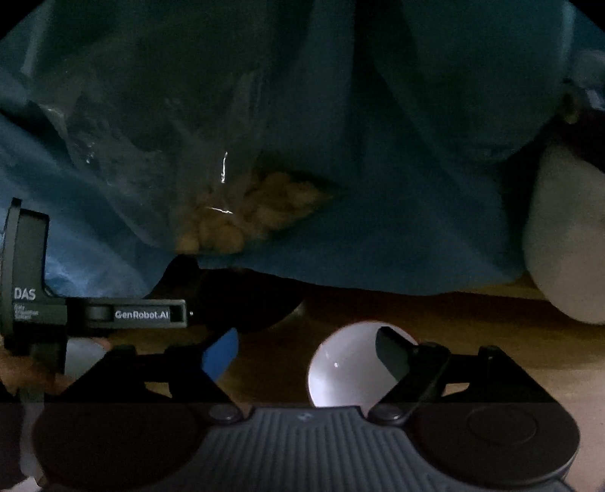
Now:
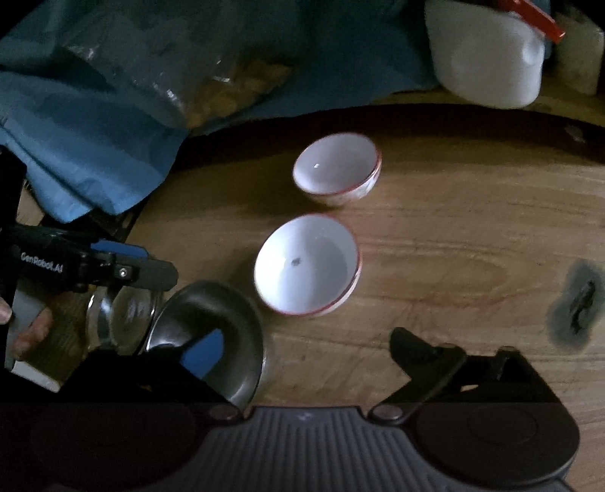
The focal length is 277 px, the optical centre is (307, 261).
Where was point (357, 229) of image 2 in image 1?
hidden
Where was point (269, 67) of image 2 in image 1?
[293, 188]
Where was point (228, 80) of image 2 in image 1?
[232, 205]
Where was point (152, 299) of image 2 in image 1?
hidden
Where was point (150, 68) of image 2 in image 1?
[130, 165]
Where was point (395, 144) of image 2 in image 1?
[441, 330]
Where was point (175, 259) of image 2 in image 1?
hidden
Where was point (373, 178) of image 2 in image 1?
hidden
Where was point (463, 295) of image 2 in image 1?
out of view
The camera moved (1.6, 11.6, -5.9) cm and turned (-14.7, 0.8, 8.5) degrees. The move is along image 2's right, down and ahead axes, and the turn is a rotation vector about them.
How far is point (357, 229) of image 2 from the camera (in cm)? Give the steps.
Same point in image 1: hidden, so can't triangulate
Depth ≈ 24.2 cm
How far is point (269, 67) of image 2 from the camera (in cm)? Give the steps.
Same point in image 1: (293, 188)
Lens distortion: too large to triangulate
Depth ≈ 27.5 cm
